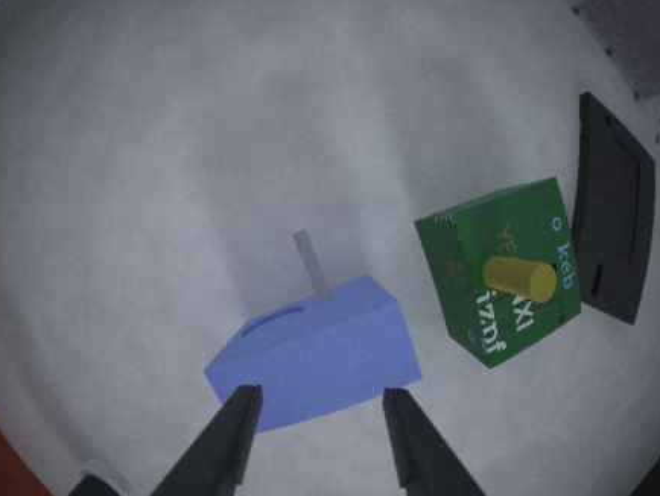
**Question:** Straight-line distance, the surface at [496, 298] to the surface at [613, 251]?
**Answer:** Roughly 19.9 centimeters.

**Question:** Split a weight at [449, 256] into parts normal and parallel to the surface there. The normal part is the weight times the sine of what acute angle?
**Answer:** Roughly 0 degrees.

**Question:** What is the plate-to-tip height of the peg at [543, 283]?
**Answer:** Roughly 3.9 centimeters.

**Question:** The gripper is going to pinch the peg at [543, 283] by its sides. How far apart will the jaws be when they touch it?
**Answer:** Roughly 1.7 centimeters.

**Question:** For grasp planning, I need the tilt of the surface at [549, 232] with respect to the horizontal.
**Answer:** Roughly 0 degrees.

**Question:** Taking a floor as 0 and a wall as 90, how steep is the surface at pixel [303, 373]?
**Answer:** Roughly 0 degrees.

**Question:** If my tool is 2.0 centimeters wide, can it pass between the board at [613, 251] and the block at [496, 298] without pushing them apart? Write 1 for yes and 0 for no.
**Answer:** 1

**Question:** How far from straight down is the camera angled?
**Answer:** Roughly 2 degrees.

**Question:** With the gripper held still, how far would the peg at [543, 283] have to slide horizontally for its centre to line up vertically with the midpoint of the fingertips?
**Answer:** Roughly 9.9 centimeters.

